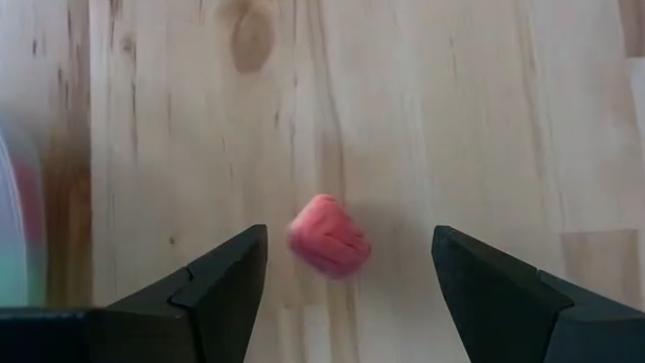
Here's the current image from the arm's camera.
the camera and point (x=277, y=169) less than 98 mm apart? No
What is the depth value of point (x=315, y=184) in millimetres? Just the number. 134
Work out how far point (x=131, y=223) is from the camera's viewpoint. [millimetres] Just the number. 130
What's the distance from my viewpoint to point (x=46, y=194) in millimetres? Just the number. 130
Give the depth of point (x=526, y=28) relative to the camera. [millimetres] Just the number. 144
Looking at this photo, what's the depth of point (x=161, y=99) in millimetres? Just the number. 136
How far is point (x=277, y=169) away from point (x=131, y=223) in millimetres? Just the number. 59
distance from camera to point (x=641, y=61) in millimetres? Just the number. 143
